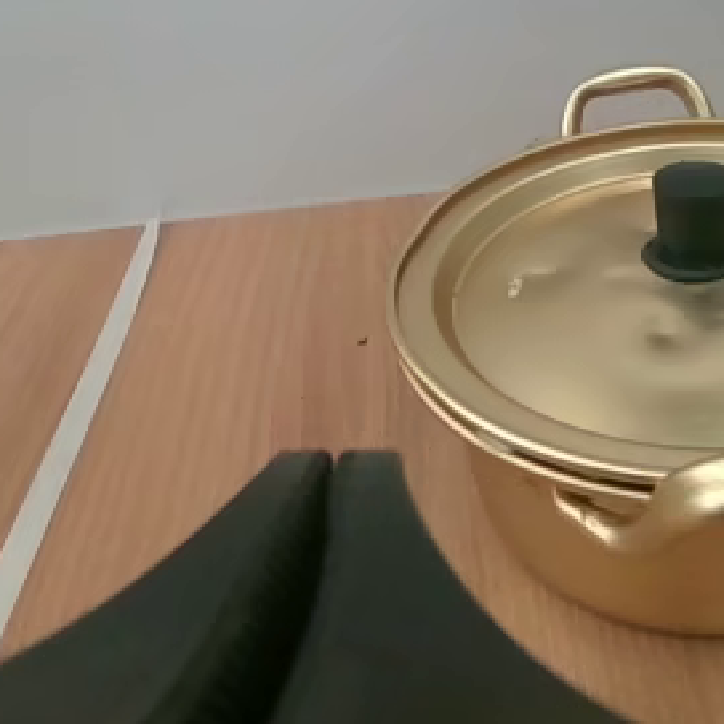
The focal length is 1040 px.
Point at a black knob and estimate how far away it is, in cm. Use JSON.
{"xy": [698, 251], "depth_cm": 27.0}
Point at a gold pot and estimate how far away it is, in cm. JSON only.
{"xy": [714, 344], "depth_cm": 25.2}
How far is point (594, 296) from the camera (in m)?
0.276
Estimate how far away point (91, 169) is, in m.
0.490
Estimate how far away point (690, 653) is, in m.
0.263
